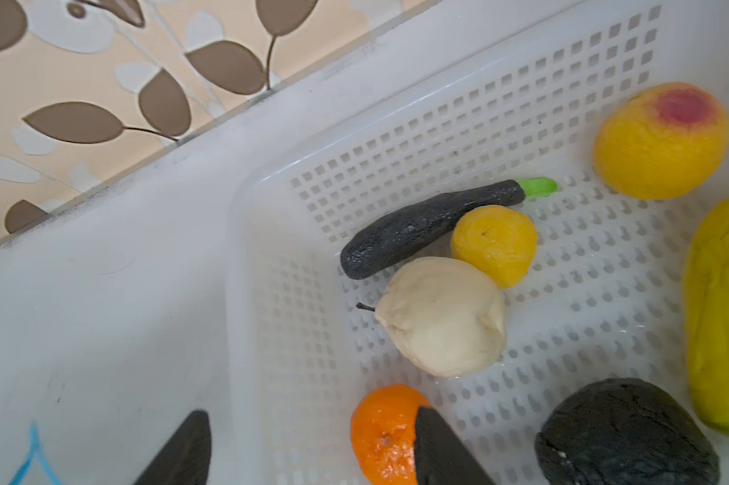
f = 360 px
**Could you check whether the white basket at 717,22 is right or left of the gripper in this image?**
Right.

**To withdraw sideways from the orange at 383,415, should the gripper move to the left or to the right?**
Left.

**Which way, up or down in the image, would the white basket at 717,22 have to slide to end up at the orange at 383,415?**
Down.

